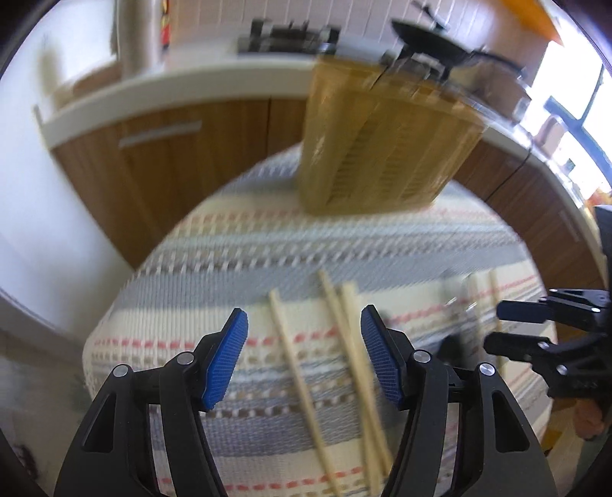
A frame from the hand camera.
Is the surface at <406, 155> or the surface at <380, 251> the nearer one?
=> the surface at <406, 155>
Say how far the surface at <177, 198> is from the surface at <380, 251>. Give it in inches.
=> 15.0 inches
What's farther from the viewpoint: the surface at <453, 377> or the surface at <111, 333>?
=> the surface at <111, 333>
Which is the more faraway one, the surface at <341, 277> or the surface at <472, 168>?
=> the surface at <472, 168>
